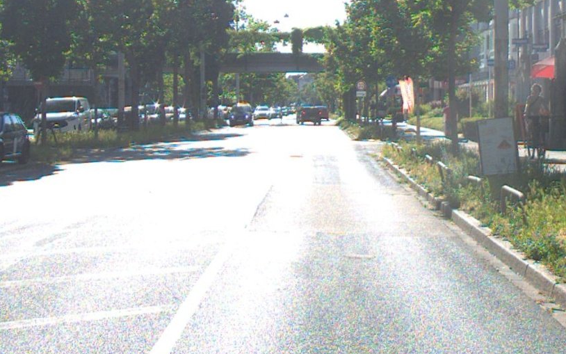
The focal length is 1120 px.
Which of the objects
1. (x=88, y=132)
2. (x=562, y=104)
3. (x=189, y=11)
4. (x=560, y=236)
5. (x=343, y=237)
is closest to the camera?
(x=560, y=236)

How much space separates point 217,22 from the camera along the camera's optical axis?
71.9 meters

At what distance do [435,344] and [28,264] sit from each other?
16.4 ft

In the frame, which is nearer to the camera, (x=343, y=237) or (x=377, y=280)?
(x=377, y=280)

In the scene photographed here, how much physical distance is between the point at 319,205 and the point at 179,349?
11253mm

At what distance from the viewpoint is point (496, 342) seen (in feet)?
25.2

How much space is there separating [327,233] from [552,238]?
12.8 ft

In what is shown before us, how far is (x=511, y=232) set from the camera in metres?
13.1

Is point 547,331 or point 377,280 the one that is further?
point 377,280

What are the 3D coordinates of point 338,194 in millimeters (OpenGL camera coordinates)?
(1029, -307, -20846)

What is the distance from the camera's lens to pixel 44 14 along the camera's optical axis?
3617 centimetres

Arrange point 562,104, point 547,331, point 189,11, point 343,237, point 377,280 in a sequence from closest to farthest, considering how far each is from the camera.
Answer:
point 547,331 < point 377,280 < point 343,237 < point 562,104 < point 189,11

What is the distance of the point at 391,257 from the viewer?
12.1 m

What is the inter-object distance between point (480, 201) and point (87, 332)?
9.15 metres

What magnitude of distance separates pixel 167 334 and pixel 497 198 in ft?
31.2

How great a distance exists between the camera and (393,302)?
30.2 feet

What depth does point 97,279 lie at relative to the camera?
10.3 meters

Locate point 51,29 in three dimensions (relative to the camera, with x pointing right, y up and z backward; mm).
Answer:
(-7354, 4489, -35983)

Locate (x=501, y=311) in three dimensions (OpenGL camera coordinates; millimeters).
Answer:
(1717, -1001, -8793)

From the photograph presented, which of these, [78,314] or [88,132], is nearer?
[78,314]

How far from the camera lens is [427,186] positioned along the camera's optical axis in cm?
2071

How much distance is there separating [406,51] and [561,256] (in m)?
21.8

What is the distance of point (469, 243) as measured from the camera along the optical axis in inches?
533
